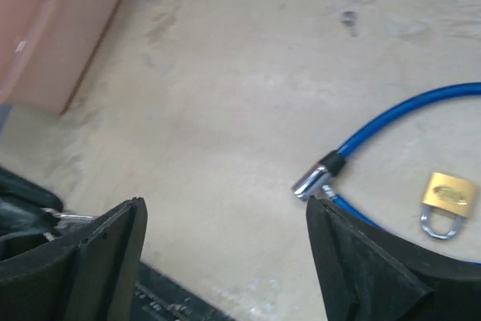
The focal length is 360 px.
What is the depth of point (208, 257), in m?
0.421
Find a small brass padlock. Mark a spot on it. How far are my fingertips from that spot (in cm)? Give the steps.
Where the fingertips would meet: pixel (227, 199), depth: about 14.8 cm
Small brass padlock: pixel (451, 192), depth: about 32.0 cm
Forward = object depth - fingertip depth = 32.0 - 14.8 = 17.2 cm
Right of the fingertips: about 19.9 cm
Down from the fingertips: about 2.5 cm
Distance = sqrt(forward^2 + right^2 + down^2) = sqrt(17.2^2 + 19.9^2 + 2.5^2) = 26.4 cm
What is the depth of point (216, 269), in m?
0.412
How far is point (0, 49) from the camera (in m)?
0.484
